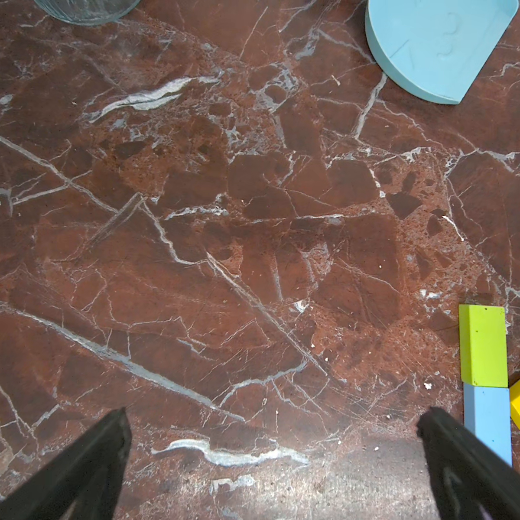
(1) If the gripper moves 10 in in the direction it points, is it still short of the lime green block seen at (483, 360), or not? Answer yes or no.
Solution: no
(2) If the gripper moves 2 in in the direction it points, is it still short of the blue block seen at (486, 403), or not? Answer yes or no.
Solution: yes
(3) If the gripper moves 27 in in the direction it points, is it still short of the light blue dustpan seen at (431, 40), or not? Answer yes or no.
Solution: no
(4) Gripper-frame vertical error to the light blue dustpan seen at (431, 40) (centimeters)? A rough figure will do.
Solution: 14 cm up
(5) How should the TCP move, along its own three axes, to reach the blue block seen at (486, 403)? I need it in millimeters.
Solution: 168 mm to the right, 113 mm down, 95 mm forward
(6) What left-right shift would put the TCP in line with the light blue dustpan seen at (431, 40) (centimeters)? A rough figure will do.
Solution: 15 cm to the right
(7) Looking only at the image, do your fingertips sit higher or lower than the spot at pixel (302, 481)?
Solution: higher
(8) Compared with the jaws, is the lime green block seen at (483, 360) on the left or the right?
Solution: right
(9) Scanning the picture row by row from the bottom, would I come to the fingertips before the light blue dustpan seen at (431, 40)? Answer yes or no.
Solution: yes
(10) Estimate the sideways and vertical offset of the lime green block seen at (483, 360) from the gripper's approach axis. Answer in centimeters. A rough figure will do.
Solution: 17 cm to the right, 9 cm down
